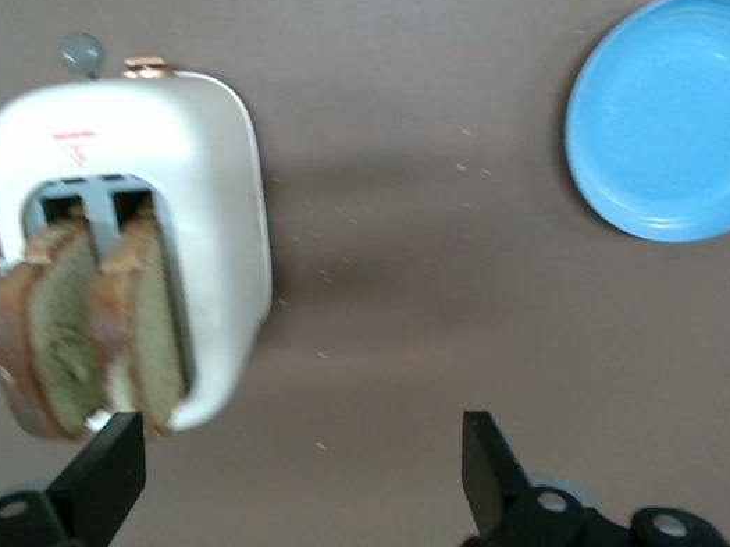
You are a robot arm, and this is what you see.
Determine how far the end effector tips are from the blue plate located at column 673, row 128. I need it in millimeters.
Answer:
~419 mm
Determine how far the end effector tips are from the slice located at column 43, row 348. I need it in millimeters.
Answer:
~166 mm
